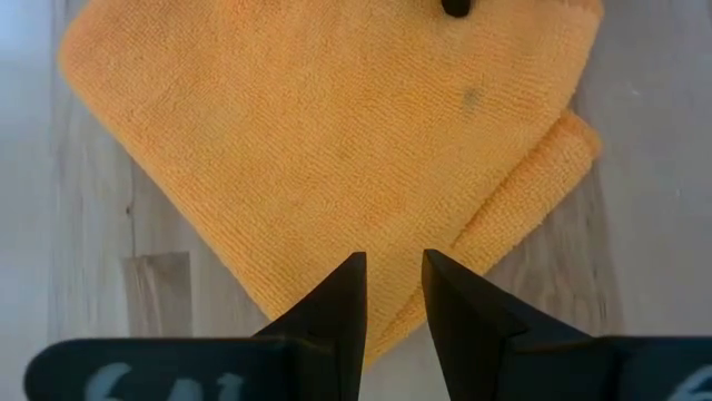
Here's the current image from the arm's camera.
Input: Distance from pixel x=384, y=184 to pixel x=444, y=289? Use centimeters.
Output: around 6.8 centimeters
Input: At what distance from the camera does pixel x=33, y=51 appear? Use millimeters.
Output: around 214 millimeters
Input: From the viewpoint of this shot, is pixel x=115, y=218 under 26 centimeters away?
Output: yes
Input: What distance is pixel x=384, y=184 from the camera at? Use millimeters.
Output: around 145 millimeters
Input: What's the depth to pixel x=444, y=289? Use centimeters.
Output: around 8.4 centimeters
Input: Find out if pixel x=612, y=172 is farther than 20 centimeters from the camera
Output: no
